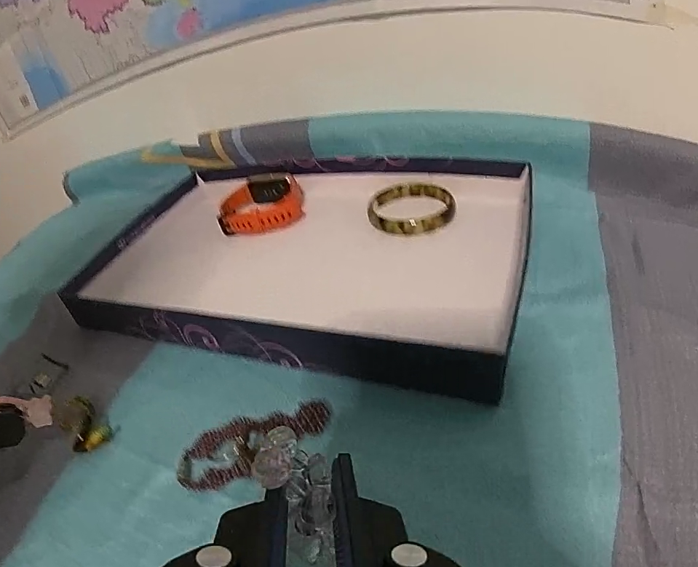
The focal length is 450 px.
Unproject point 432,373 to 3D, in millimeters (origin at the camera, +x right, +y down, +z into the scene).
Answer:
(35, 36, 178)

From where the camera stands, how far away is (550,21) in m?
0.29

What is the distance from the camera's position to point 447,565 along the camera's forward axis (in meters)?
0.07

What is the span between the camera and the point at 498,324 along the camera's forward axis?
214mm

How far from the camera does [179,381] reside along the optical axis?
224 mm

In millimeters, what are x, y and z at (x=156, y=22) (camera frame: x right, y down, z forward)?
(-201, -304, 406)

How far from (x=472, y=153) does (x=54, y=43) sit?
1.844 ft

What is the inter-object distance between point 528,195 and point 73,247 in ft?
1.44

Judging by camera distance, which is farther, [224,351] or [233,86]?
[233,86]

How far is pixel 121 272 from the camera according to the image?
0.32 metres

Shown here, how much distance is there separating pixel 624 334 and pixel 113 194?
0.59 metres

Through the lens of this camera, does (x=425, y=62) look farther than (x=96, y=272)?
Yes

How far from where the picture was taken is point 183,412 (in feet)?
0.67

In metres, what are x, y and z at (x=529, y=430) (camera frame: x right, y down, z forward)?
(0.074, 0.056, 0.163)

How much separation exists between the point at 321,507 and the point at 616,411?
13.3 cm

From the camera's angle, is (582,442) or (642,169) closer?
(582,442)

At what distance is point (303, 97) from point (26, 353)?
0.34m

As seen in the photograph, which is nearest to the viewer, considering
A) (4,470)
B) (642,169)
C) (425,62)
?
(4,470)

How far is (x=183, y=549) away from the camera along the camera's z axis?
0.14 m

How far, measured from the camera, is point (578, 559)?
0.12 meters

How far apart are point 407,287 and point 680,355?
15.3cm

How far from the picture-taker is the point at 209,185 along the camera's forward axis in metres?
0.40

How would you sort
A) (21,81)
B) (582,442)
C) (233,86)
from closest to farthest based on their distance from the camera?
1. (582,442)
2. (233,86)
3. (21,81)
